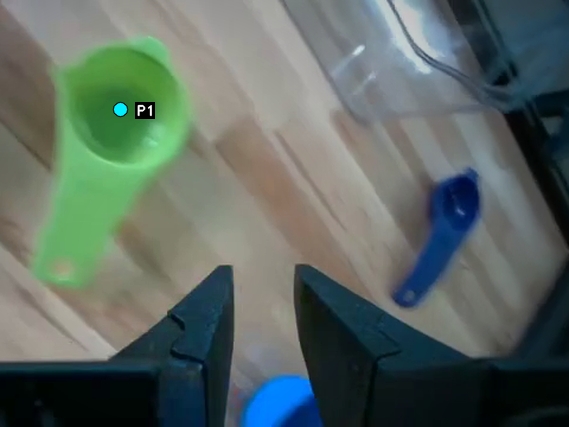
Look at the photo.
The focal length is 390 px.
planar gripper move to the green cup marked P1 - Left by 8 centimetres, up by 3 centimetres.
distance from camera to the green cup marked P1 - 23 centimetres.
